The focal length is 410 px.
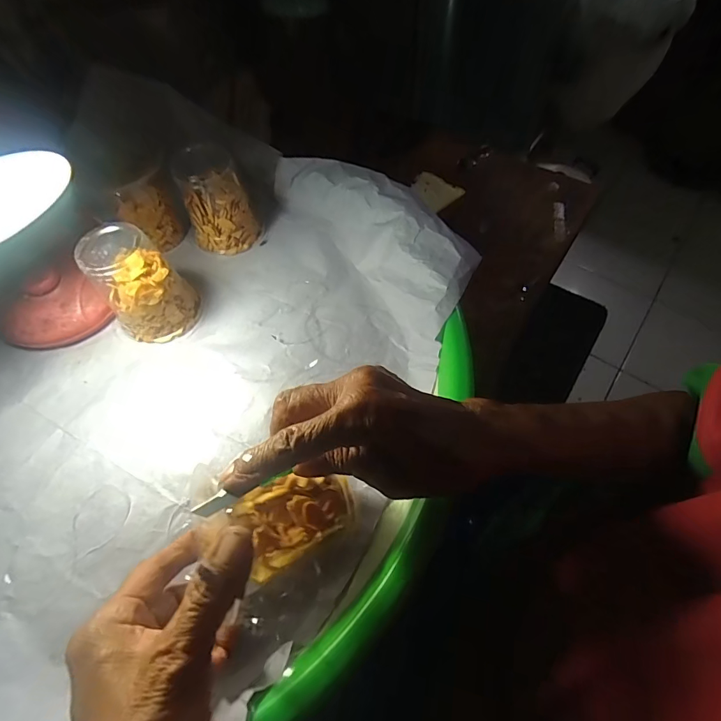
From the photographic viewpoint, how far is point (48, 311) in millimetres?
380

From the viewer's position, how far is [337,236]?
0.436m

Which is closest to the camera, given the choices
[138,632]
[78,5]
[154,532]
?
[138,632]

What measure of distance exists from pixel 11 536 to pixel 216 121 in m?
0.438

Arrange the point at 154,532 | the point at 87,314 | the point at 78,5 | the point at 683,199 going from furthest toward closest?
the point at 683,199 > the point at 78,5 > the point at 87,314 > the point at 154,532

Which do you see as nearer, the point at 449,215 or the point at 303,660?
the point at 303,660

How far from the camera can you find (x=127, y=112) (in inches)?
16.30

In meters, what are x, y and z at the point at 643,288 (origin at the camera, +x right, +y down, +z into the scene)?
(0.947, -0.242, 1.361)

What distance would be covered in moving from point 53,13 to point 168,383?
44.7cm

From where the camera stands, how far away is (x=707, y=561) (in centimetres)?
20.1

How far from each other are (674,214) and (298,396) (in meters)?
1.846

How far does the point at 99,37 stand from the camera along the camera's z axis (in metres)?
0.465

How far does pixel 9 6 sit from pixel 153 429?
0.516 m

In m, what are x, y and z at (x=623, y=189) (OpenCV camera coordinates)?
(1.047, -0.681, 1.616)

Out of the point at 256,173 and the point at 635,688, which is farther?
the point at 256,173

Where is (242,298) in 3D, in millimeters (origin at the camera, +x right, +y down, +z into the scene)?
(-119, -62, 411)

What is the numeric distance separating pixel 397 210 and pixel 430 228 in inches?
1.50

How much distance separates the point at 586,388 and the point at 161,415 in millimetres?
1175

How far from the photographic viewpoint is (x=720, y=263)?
1408mm

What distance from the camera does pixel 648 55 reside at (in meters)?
0.777

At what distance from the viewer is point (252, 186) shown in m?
0.469

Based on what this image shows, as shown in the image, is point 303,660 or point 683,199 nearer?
point 303,660

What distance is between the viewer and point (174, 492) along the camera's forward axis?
30.6 cm
